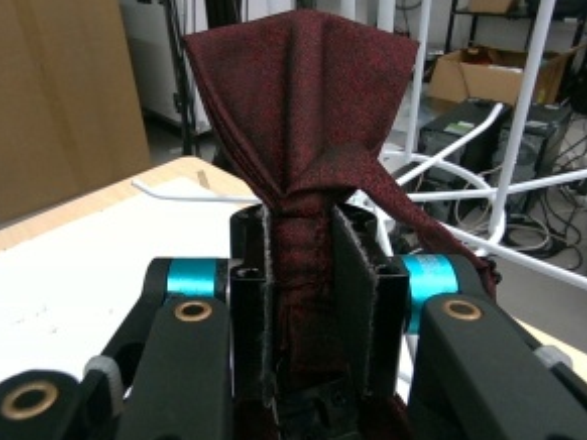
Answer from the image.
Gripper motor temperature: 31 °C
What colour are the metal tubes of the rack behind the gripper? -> The rack's tubes are white.
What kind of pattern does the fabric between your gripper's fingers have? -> Fine dark speckles
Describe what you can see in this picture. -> Your black gripper with teal parts is holding a folded dark red cloth upright near a white rack, with cardboard boxes and cables in the background.
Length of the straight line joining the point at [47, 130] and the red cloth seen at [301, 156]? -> 2.12 metres
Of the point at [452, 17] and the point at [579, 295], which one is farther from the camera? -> The point at [452, 17]
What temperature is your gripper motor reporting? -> My gripper motor is reporting 31 °C.
